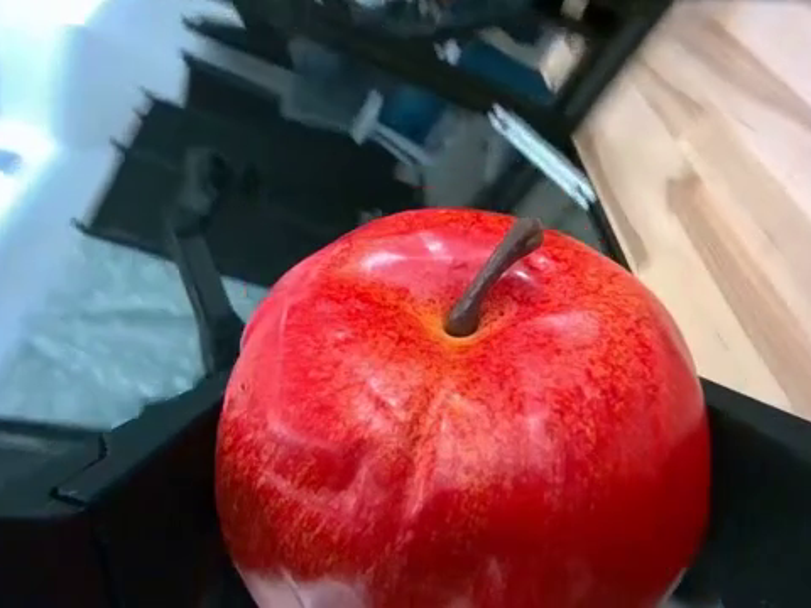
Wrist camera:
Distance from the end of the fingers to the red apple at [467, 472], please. 4.3 centimeters from the fingertips.
